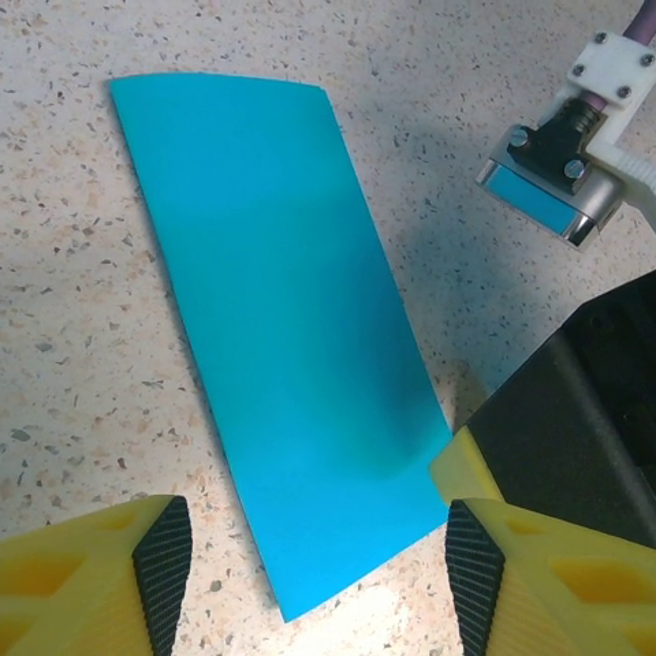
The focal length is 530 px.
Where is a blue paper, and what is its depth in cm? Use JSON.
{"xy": [331, 422], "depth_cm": 19.7}
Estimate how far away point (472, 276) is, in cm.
24.9
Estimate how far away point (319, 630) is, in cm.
17.6
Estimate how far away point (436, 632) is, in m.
0.195
